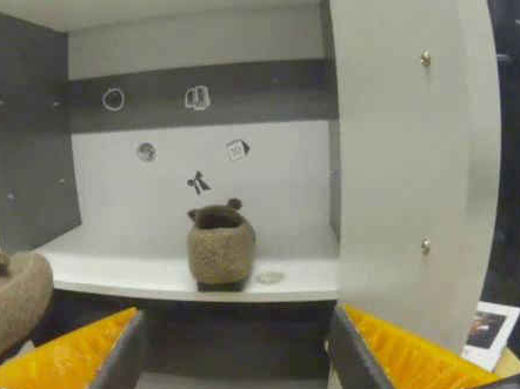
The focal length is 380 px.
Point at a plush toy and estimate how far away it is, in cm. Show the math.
Location: (219, 240)
Endpoints: (187, 242), (254, 242)
Apparent size = 254 - 187 = 67 px
Actual size ≈ 7.8 cm
Depth = focal length × actual size / apparent size = 380 × 7.8 / 67 = 44.2 cm
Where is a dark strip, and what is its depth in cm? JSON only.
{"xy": [277, 91], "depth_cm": 64.3}
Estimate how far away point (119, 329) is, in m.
0.13
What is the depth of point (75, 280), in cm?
44.4
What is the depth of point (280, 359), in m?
0.51
